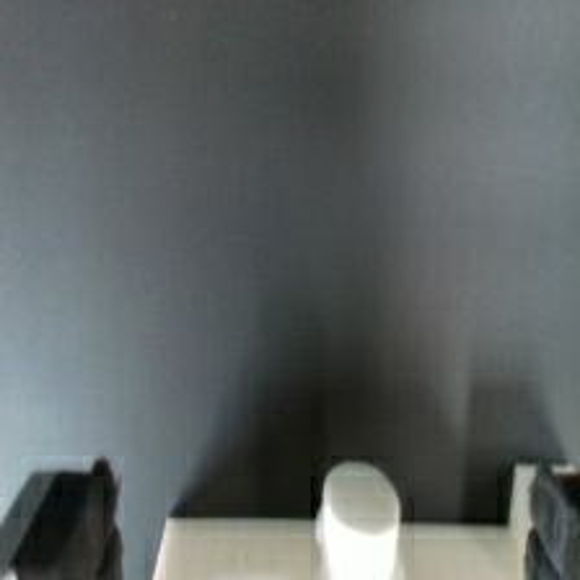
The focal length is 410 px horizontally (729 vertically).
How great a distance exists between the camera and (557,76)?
12.2 cm

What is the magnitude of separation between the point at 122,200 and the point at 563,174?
0.445ft

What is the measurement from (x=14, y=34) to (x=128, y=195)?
0.039 m

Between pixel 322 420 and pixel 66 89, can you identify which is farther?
pixel 322 420

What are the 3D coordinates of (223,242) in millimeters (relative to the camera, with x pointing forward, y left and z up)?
(127, 22, 8)

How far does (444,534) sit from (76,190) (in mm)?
136

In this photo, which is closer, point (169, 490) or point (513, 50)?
point (513, 50)

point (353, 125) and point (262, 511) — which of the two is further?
point (262, 511)

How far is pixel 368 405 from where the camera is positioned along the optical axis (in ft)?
0.454

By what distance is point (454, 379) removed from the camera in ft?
0.452

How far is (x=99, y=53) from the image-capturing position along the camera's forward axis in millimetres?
117

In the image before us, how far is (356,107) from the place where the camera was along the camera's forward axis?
12.2cm

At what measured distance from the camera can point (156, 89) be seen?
119 millimetres

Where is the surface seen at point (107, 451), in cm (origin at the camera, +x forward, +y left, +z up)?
(13.8, 6.3, -3.1)

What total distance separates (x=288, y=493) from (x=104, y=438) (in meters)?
0.063

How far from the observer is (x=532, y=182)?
12.7 cm

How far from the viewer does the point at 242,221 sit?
126 millimetres

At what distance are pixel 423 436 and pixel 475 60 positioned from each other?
0.229 ft

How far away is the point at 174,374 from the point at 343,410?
56 mm

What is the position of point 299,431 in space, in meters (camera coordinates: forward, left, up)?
(0.139, -0.002, -0.028)

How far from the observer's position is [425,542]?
141 millimetres
